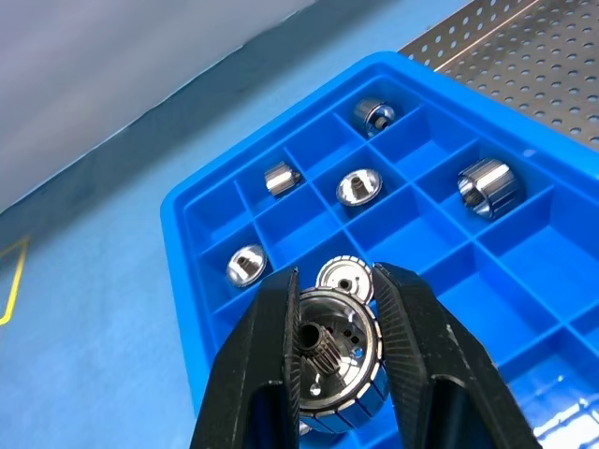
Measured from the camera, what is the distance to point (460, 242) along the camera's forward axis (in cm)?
21.5

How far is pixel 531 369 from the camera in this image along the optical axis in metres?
0.174

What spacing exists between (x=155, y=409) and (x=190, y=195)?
0.539ft

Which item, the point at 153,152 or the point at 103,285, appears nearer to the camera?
the point at 103,285

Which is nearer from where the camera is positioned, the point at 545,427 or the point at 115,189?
the point at 545,427

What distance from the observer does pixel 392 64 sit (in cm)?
30.0

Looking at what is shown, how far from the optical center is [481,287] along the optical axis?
0.210 m

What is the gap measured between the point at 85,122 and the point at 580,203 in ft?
2.117

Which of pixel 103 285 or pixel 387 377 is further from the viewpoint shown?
pixel 103 285

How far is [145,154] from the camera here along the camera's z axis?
484mm

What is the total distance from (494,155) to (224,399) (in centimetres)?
22.5

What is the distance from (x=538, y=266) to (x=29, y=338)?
1.479ft

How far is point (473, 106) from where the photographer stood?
9.03 inches

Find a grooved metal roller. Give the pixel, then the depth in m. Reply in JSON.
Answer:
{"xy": [332, 375], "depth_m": 0.091}

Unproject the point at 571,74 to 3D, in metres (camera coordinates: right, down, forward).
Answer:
(0.211, -0.121, 0.280)

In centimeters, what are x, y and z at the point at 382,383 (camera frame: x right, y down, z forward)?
(2.0, 3.8, 8.9)

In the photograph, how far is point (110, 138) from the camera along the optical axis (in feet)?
1.819

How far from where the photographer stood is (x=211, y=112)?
1.559 feet
